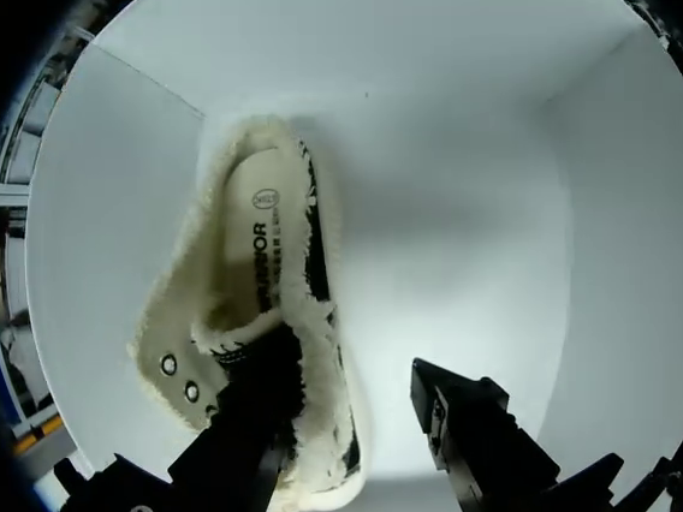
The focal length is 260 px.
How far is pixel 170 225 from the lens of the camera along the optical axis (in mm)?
144

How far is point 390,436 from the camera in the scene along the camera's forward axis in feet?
0.521

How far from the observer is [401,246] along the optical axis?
0.155m

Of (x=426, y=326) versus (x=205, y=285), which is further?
(x=426, y=326)

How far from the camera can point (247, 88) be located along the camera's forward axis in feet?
0.495

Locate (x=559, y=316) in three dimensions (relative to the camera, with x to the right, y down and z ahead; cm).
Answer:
(16.9, 4.5, 13.9)

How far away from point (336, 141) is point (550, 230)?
0.548 ft

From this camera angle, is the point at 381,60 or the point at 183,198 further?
the point at 183,198

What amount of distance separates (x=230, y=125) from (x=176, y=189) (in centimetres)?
6.5

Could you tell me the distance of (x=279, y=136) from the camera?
122 millimetres

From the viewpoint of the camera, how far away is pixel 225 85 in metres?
0.143

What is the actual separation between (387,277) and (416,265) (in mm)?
20

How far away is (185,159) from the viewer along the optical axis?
15.7cm

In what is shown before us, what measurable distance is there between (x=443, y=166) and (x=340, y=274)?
0.098 meters

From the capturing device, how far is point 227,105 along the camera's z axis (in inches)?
6.44

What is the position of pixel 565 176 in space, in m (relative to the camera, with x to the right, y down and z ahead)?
(0.175, -0.069, 0.136)

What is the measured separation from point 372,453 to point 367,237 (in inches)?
6.80

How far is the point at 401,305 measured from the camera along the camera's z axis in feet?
0.512

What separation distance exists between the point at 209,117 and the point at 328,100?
102 mm

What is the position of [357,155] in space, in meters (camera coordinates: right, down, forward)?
(0.010, -0.066, 0.158)
